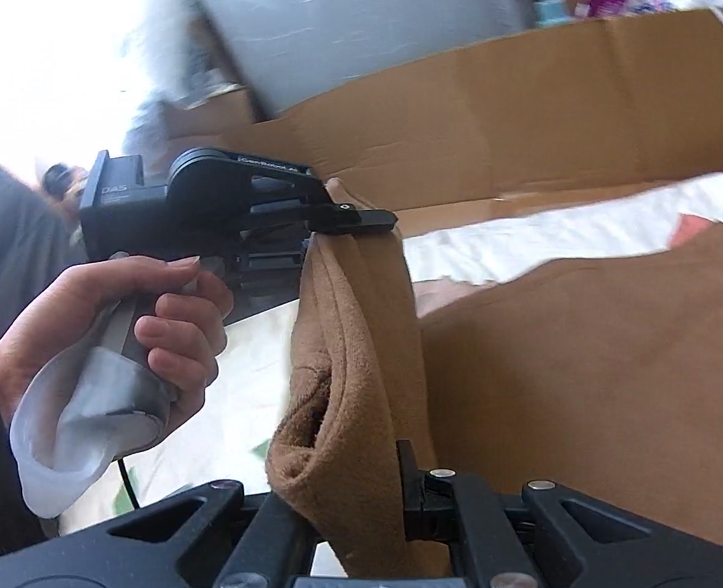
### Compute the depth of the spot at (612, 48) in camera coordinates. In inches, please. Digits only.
16.5

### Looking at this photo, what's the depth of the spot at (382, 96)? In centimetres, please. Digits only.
62.0

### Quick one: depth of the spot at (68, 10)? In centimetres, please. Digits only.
59.9

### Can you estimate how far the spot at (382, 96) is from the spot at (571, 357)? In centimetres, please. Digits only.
46.4

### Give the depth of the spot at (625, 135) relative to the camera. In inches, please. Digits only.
18.9

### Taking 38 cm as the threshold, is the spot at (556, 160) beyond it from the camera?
Yes.

